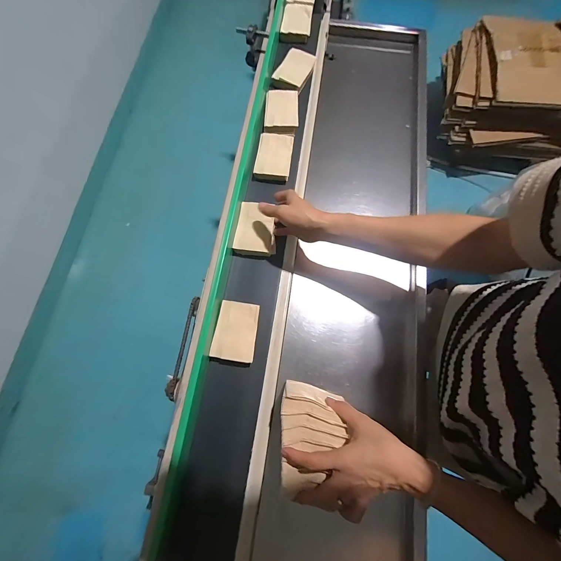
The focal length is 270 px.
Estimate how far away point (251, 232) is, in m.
0.52
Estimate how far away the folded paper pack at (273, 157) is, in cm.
58.0
